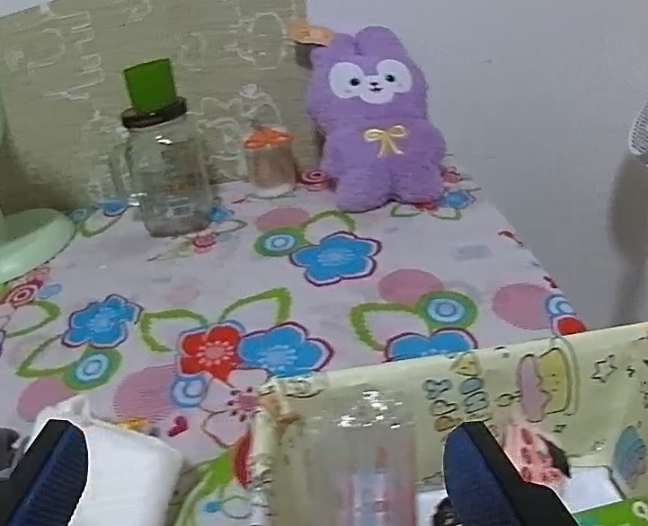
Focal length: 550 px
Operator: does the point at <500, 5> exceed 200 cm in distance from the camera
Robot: no
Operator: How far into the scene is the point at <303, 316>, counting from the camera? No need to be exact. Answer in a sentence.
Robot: The point at <303, 316> sits about 44 cm away.
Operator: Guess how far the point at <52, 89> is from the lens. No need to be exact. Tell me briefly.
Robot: Approximately 63 cm.
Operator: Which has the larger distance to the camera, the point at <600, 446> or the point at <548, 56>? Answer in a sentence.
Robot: The point at <548, 56> is farther.
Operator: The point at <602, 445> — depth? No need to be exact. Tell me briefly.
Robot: Somewhere near 26 cm.
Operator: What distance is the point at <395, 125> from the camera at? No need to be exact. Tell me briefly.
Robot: Estimated at 57 cm.
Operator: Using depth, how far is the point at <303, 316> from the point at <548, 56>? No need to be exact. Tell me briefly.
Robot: Approximately 51 cm.
